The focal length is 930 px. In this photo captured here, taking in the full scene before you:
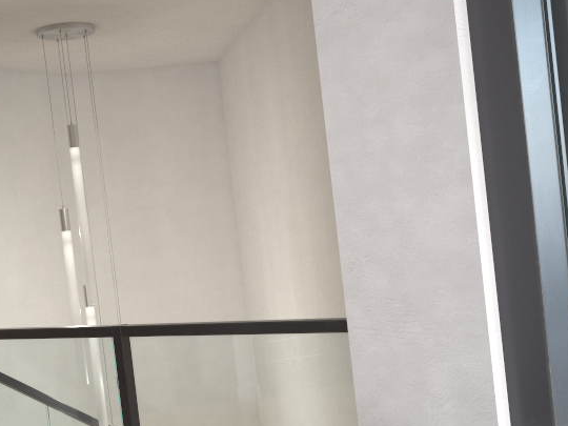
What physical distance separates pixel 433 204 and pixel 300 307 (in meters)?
4.66

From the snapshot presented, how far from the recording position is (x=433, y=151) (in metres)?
1.22

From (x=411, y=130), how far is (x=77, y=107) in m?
6.56

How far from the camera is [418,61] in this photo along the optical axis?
4.01 feet

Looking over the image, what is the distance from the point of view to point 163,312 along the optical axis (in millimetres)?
7611

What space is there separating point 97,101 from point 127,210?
920 millimetres

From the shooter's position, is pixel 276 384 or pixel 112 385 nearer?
pixel 276 384

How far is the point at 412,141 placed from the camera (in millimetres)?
1231

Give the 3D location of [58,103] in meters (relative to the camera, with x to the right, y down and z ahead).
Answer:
(-1.79, -0.87, 7.35)

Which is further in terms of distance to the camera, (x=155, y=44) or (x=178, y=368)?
(x=155, y=44)

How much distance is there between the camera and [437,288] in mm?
1226

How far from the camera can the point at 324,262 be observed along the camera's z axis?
16.9ft

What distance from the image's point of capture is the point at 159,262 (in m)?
7.61

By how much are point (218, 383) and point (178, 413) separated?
27 centimetres

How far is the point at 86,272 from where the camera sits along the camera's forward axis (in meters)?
5.63

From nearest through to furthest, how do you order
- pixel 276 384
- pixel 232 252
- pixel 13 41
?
pixel 276 384 → pixel 13 41 → pixel 232 252

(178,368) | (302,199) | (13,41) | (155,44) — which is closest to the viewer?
(178,368)

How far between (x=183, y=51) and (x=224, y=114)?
808 millimetres

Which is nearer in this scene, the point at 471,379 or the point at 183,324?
the point at 471,379

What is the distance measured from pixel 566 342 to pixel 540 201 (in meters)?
0.20

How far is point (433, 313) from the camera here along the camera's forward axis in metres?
1.23

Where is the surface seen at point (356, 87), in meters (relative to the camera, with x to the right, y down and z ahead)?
(0.10, -0.17, 1.27)

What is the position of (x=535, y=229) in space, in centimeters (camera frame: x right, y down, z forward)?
(32, 2, 120)
